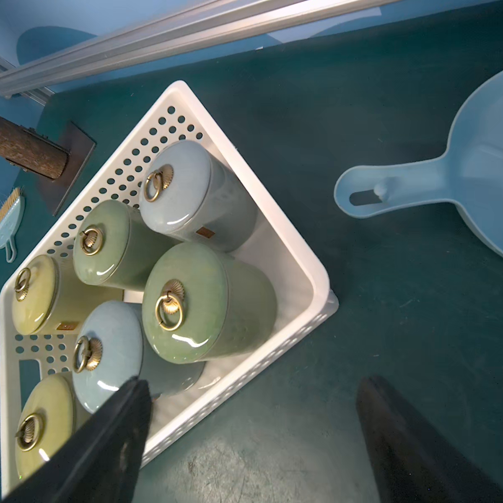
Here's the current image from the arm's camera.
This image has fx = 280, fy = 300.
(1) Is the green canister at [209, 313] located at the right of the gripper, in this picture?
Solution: No
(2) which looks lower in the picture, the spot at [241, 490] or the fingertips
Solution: The spot at [241, 490] is lower in the picture.
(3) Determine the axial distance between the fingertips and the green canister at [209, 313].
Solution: 83 mm or so.
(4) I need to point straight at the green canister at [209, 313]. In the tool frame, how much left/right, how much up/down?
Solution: The gripper should go 30 mm to the left and 34 mm down.
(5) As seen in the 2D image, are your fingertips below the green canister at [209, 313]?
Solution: Yes.
